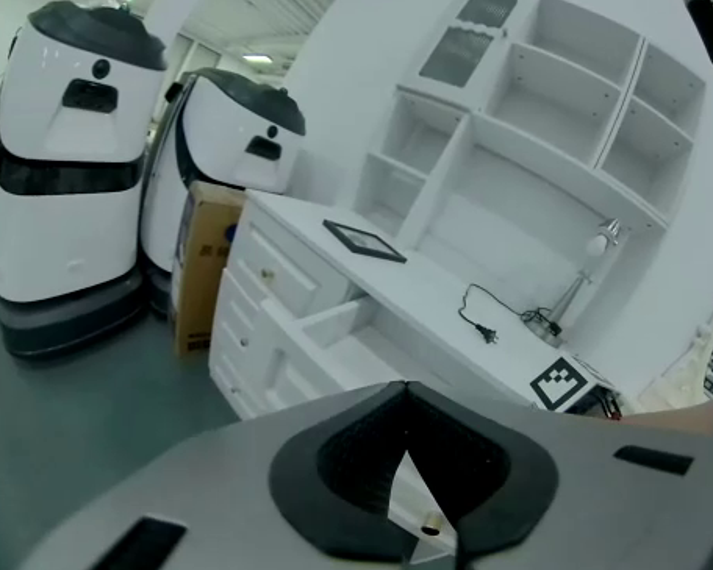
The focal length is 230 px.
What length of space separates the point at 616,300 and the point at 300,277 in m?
1.041

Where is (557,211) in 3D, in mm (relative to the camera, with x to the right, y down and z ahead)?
(695, -253, 613)

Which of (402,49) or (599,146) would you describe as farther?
(402,49)

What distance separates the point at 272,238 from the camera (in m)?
0.535

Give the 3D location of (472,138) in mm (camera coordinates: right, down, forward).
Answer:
(395, -522, 668)

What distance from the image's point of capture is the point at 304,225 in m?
0.524

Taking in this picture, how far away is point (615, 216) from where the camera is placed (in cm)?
46.0

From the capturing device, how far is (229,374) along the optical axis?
746 millimetres

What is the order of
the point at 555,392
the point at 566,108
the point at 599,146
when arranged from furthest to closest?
the point at 566,108 → the point at 599,146 → the point at 555,392

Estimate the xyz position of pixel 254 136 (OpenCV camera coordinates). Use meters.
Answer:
(-0.417, -0.558, 0.802)

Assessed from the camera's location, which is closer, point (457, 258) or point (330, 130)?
point (457, 258)

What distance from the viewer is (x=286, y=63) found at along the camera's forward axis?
12.377 feet

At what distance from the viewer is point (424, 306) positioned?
434 millimetres

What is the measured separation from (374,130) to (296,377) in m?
0.812

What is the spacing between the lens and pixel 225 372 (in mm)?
759

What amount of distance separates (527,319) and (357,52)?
5.113 feet

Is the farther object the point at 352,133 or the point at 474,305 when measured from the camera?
the point at 352,133

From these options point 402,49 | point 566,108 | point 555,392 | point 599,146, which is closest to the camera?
point 555,392

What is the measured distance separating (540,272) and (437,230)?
42.9 cm

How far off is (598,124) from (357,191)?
0.960 meters

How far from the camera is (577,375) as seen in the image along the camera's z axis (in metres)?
0.172

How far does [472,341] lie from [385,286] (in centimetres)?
19.3

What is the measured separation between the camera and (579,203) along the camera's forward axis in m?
0.562
